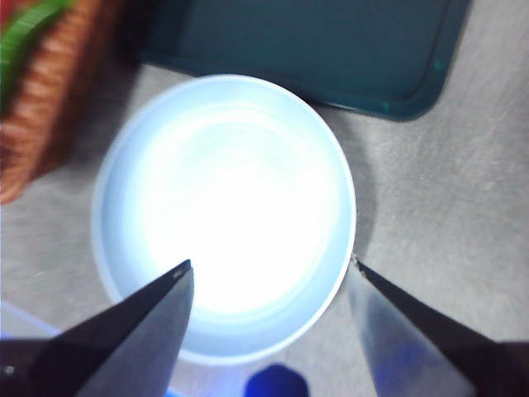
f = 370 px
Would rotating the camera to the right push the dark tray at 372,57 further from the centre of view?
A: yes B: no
B
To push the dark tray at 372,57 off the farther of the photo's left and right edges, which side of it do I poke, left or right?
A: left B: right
B
